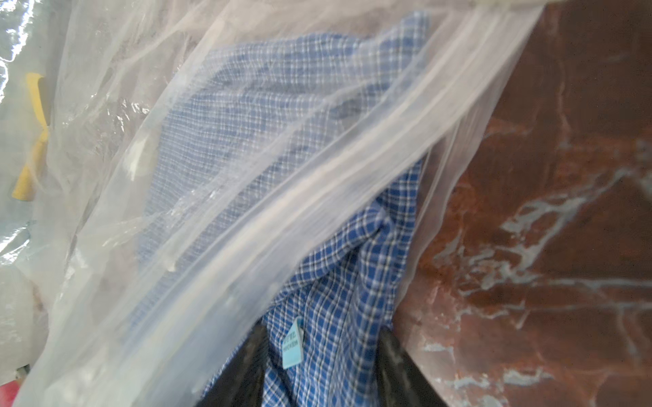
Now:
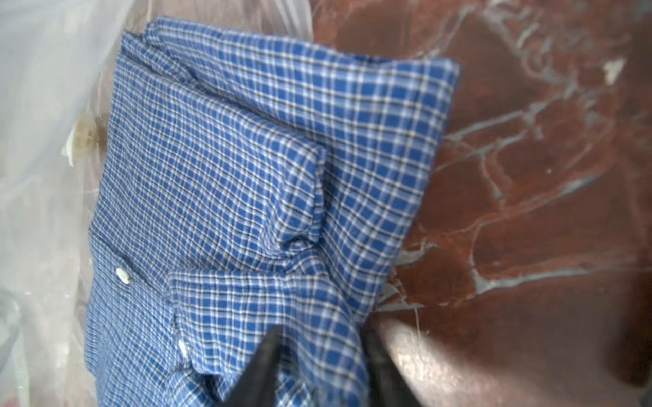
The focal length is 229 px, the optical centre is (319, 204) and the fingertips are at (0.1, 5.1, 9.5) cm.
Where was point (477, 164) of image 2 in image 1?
[614, 316]
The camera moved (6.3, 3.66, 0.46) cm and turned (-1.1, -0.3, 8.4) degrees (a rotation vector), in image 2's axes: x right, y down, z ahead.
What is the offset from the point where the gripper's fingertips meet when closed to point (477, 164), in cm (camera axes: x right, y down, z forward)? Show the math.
Match in image 1: (614, 316)
Lens distortion: small
Corrected for the turn = (614, 316) rotated by (1.1, 0.3, -8.4) degrees = (628, 267)
Shift in x = 628 - 477 = 151 px
Pixels from centre = 628 - 319 = 309 px
Depth = (focal length × move right - pixels from centre × move ahead) / shift = (229 × 6.3 - 309 × 0.46) / 151 = (1442.7 - 142.14) / 151 = 1300.56 / 151 = 8.6 cm
Right of the camera = (x - centre x) × depth / focal length = (477 - 319) × 8.6 / 229 = 5.9 cm
Down from the camera = (y - centre y) × depth / focal length = (164 - 204) × 8.6 / 229 = -1.5 cm
Offset = (right, down, depth) - fingertips = (5.9, -1.5, 8.6) - (0.1, 5.1, 9.5) = (5.8, -6.6, -0.9) cm
Between the fingers? no
